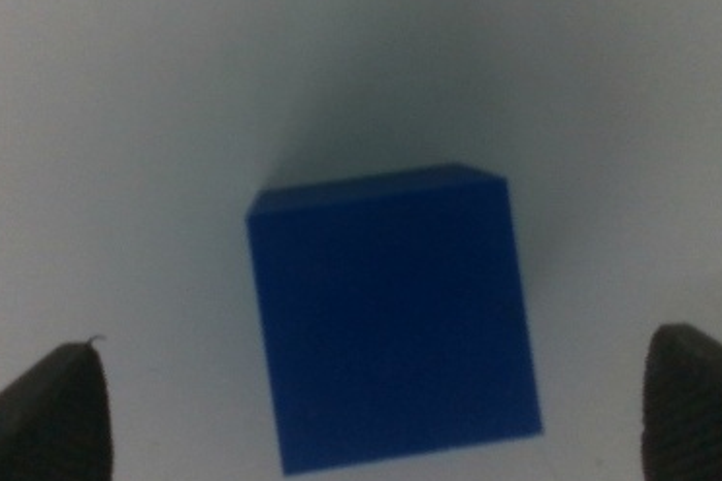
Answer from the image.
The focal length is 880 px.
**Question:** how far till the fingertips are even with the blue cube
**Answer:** Approx. 3.7 centimetres.

